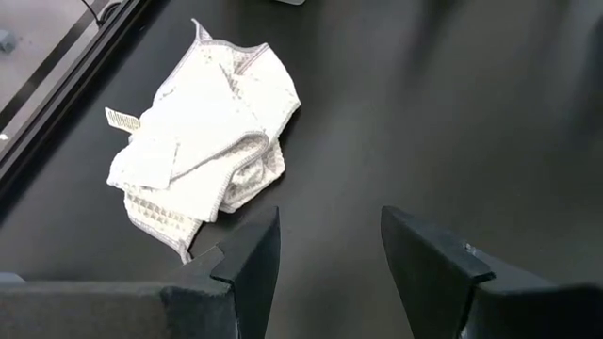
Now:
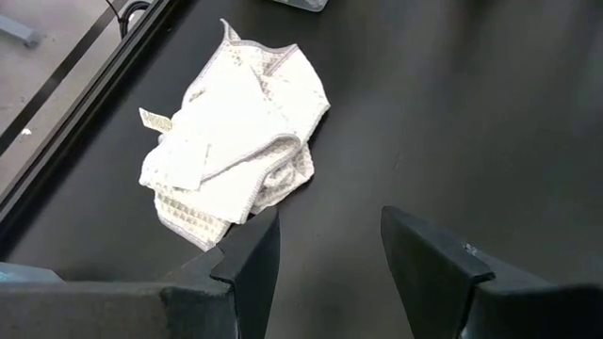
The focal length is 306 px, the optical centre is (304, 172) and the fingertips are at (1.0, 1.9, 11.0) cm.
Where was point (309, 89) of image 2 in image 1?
[280, 88]
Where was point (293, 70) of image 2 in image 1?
[264, 68]
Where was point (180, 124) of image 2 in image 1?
[148, 123]
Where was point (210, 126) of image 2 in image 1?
[179, 125]
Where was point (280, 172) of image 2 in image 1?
[248, 170]
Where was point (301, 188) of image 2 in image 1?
[272, 186]
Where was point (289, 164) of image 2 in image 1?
[258, 161]
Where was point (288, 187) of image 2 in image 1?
[259, 185]
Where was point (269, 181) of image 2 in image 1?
[237, 178]
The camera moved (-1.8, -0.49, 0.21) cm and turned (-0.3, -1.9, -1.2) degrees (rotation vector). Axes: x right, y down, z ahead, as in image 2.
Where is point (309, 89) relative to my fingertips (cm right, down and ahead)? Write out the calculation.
Same point in image 1: (280, 88)
Lens distortion: small
With the camera's turn undone = (280, 88) rotated by (0.3, 1.9, 1.2) degrees = (292, 86)
Parallax in x = 292 - 309 = -17 px
Pixels from centre = 292 - 304 = -12 px
Depth = (focal length * move right - pixels from centre * move ahead) / parallax = (306 * (-1.8) - (-12) * 0.21) / (-17) = (-550.8 - (-2.52)) / (-17) = -548.28 / (-17) = 32.3 cm
Right of the camera = (x - centre x) * depth / focal length = (309 - 304) * 32.3 / 306 = 0.5 cm
Down from the camera = (y - centre y) * depth / focal length = (89 - 172) * 32.3 / 306 = -8.8 cm
From the fingertips = (right, down, depth) - fingertips = (0.5, -8.8, 32.3) - (1.0, 1.9, 11.0) = (-0.5, -10.7, 21.3) cm
Between the fingers? no
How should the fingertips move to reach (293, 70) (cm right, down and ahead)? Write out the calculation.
Same point in image 1: (264, 68)
Lens distortion: small
With the camera's turn undone = (264, 68) rotated by (0.3, 1.9, 1.2) degrees = (276, 66)
Parallax in x = 276 - 293 = -17 px
Pixels from centre = 276 - 304 = -28 px
Depth = (focal length * move right - pixels from centre * move ahead) / parallax = (306 * (-1.8) - (-28) * 0.21) / (-17) = (-550.8 - (-5.88)) / (-17) = -544.92 / (-17) = 32.1 cm
Right of the camera = (x - centre x) * depth / focal length = (293 - 304) * 32.1 / 306 = -1.2 cm
Down from the camera = (y - centre y) * depth / focal length = (70 - 172) * 32.1 / 306 = -10.7 cm
From the fingertips = (right, down, depth) - fingertips = (-1.2, -10.7, 32.1) - (1.0, 1.9, 11.0) = (-2.2, -12.6, 21.1) cm
Between the fingers? no
